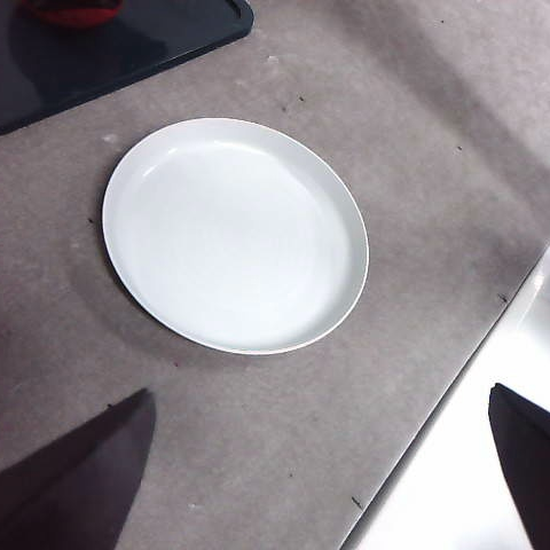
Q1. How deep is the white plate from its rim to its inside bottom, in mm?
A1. 13

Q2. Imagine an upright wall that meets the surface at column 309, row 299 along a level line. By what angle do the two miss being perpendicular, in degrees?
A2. 5

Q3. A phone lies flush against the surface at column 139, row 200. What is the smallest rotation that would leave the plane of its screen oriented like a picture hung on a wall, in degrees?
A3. 71

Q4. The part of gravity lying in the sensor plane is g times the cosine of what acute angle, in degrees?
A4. 59

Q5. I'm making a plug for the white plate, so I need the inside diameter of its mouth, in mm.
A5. 177

